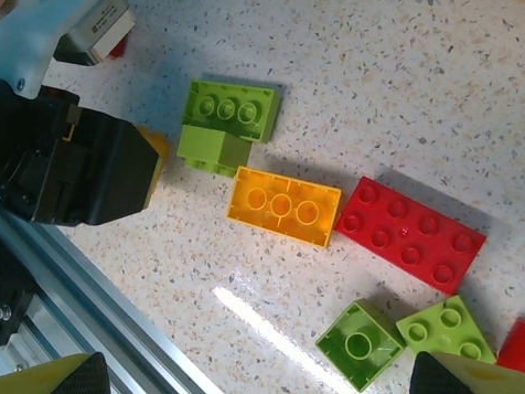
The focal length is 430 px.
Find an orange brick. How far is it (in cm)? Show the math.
Location: (285, 205)
Opposite edges: (277, 233), (291, 177)
Size in pixels = sqrt((291 - 277)^2 + (233 - 177)^2) = 58 px
True size ≈ 3.1 cm
Distance = focal length * true size / size in pixels = 430 * 3.1 / 58 = 23.0 cm
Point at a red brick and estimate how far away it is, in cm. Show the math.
Location: (411, 234)
Opposite edges: (348, 200), (469, 267)
Size in pixels = sqrt((469 - 348)^2 + (267 - 200)^2) = 138 px
True size ≈ 6.3 cm
Distance = focal length * true size / size in pixels = 430 * 6.3 / 138 = 19.6 cm
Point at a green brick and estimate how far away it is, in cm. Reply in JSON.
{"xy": [229, 110], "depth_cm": 27.3}
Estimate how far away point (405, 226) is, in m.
0.205
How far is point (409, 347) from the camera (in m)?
0.201
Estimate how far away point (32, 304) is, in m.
0.370
